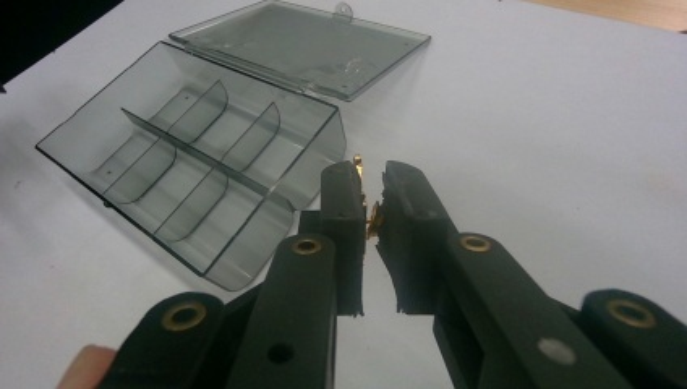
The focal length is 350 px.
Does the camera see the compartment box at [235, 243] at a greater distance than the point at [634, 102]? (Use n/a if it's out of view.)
no

